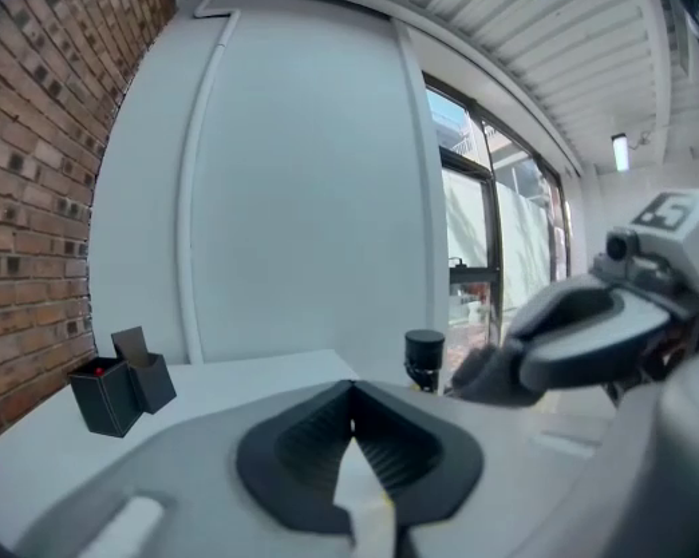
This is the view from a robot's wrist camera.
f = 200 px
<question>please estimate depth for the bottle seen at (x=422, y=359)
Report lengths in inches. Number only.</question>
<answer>5.7</answer>
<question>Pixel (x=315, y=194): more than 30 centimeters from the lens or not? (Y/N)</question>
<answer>Y.</answer>
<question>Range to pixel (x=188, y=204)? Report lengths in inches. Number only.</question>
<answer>18.6</answer>
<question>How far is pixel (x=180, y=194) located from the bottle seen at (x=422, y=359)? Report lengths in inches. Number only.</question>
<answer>28.0</answer>
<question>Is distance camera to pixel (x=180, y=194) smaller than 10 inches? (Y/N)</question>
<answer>N.</answer>
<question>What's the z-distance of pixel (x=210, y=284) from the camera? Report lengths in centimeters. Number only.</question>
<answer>51.9</answer>
